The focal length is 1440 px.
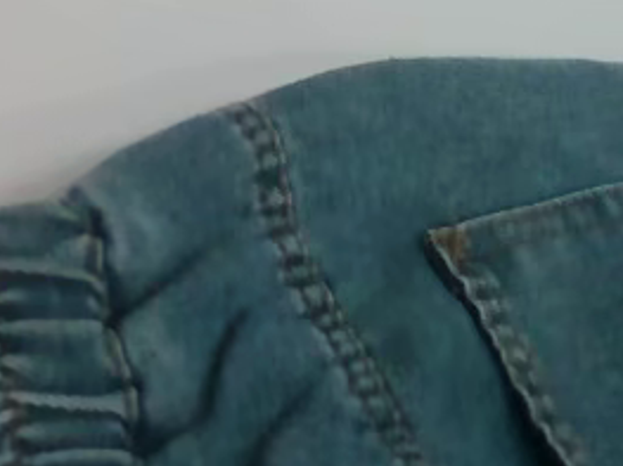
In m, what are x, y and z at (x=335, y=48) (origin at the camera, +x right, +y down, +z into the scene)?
(0.006, -0.045, 0.353)

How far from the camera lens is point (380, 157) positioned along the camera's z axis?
0.320 meters

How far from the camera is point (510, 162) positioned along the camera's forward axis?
342mm

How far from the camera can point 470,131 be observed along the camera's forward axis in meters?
0.338

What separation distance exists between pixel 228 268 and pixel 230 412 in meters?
0.032

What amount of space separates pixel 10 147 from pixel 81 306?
57 millimetres

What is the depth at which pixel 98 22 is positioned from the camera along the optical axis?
0.325m

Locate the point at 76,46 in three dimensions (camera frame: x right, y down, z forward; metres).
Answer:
(-0.050, -0.040, 0.319)

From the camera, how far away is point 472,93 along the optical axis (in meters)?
0.342

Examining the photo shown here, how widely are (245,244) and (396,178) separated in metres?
0.049

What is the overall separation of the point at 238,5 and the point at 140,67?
0.036 metres

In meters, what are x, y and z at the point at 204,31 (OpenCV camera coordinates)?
(-0.024, -0.046, 0.338)

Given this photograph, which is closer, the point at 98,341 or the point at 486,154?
the point at 98,341

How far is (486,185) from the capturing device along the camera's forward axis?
1.099 ft

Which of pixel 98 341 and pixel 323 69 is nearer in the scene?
pixel 98 341

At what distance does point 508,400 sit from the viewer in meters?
0.306

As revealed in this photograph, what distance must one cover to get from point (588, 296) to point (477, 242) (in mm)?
31

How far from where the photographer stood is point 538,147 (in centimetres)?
34.8

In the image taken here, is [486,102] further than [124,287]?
Yes

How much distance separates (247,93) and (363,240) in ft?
0.158

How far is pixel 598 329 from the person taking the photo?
0.327 metres
